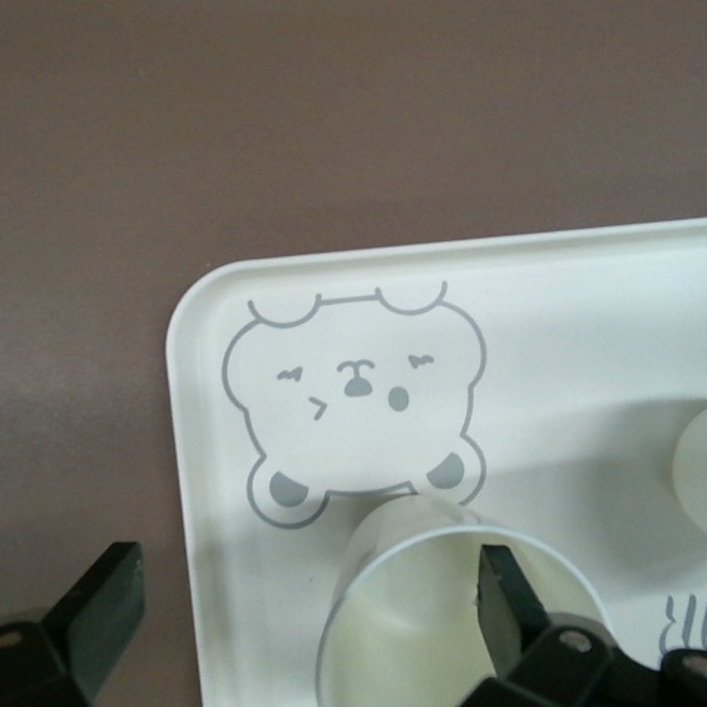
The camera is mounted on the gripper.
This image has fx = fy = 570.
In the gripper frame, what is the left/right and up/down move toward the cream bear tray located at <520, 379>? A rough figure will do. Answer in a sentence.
For a straight-on approach to the cream bear tray located at <520, 379>, shift the end effector 8 centimeters to the right and 5 centimeters up.

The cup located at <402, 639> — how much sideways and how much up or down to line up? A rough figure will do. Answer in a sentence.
In the plane normal to the approach direction, the tool must move to align with the cup located at <402, 639> by 3 centimeters to the right and 5 centimeters down.

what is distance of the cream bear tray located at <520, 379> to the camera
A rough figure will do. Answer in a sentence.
Looking through the camera, the cream bear tray located at <520, 379> is about 23 centimeters away.

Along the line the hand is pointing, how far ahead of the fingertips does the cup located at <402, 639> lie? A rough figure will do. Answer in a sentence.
Looking down the gripper's axis, the fingertips are behind the cup located at <402, 639> by 5 centimeters.

